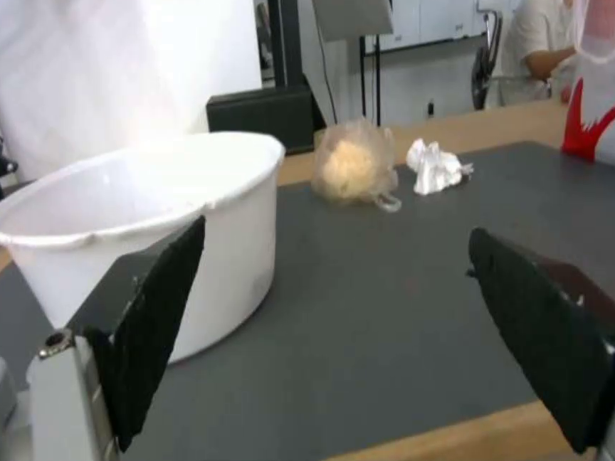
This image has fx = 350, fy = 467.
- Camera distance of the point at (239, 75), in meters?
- Approx. 0.772 m
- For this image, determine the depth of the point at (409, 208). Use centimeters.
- Approx. 42.3 cm
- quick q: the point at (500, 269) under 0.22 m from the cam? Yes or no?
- Yes
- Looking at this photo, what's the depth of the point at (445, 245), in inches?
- Approx. 13.5 in
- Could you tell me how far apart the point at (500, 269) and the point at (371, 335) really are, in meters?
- Approx. 0.158 m
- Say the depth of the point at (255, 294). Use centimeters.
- Approx. 28.2 cm
